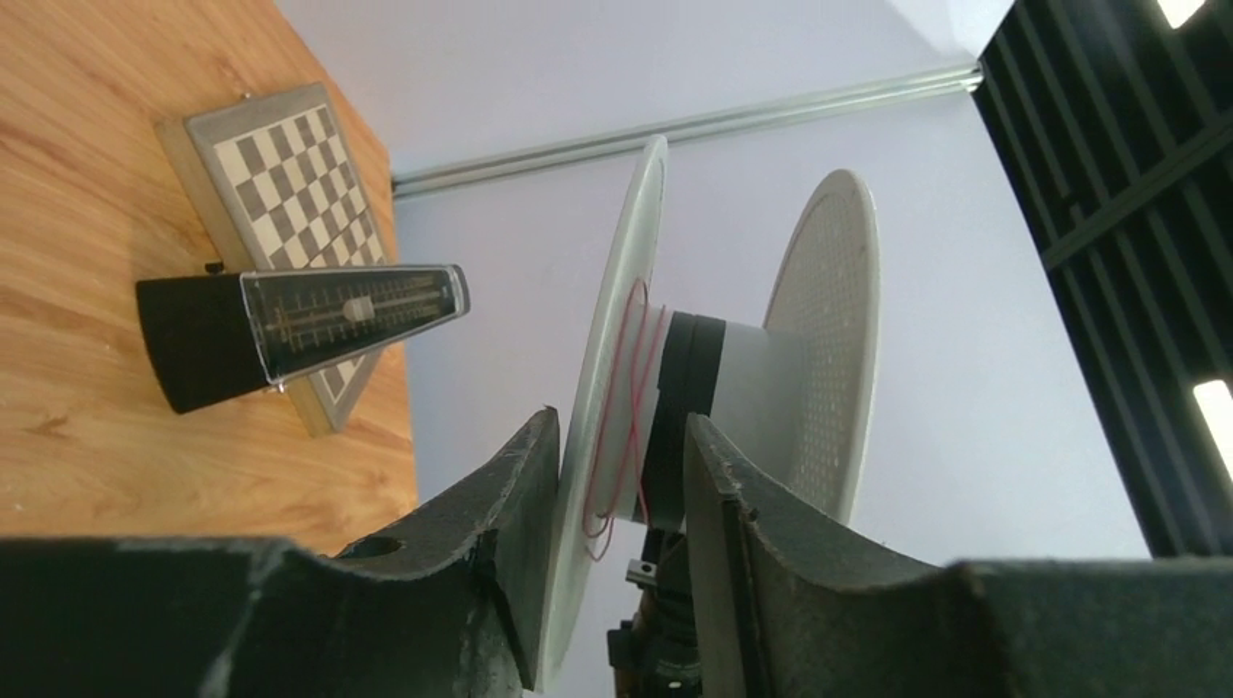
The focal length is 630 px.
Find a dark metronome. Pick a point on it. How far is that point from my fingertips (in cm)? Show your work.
Where the fingertips would meet: at (621, 428), depth ≈ 14.9 cm
Dark metronome: at (250, 327), depth ≈ 41.1 cm
Ahead = object depth − fingertip depth = 41.1 − 14.9 = 26.2 cm
Right of the fingertips ≈ -24.7 cm
Down from the fingertips ≈ -3.5 cm
Total distance = √(ahead² + right² + down²) = √(26.2² + (-24.7)² + (-3.5)²) = 36.2 cm
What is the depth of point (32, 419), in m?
0.321
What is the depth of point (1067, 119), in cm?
241.7
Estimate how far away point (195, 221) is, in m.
0.476
